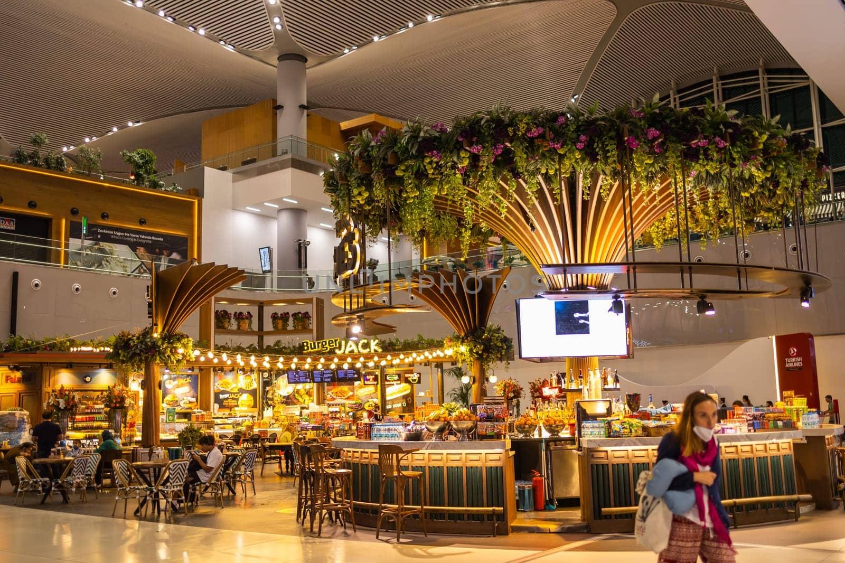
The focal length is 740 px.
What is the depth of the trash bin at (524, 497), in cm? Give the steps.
Edge pixels: (523, 480), (525, 511)
True size ≈ 35.4 cm
Size in pixels = √((525 - 523)² + (511 - 480)²) = 31 px
Distance from the camera = focal length · true size / size in pixels = 740 · 35.4 / 31 = 845.0 cm
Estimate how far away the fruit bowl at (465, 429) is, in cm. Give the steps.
Edge pixels: (450, 423), (477, 423)
True size ≈ 28.2 cm
Size in pixels = 477 - 450 = 27 px
Distance from the camera = focal length · true size / size in pixels = 740 · 28.2 / 27 = 772.9 cm
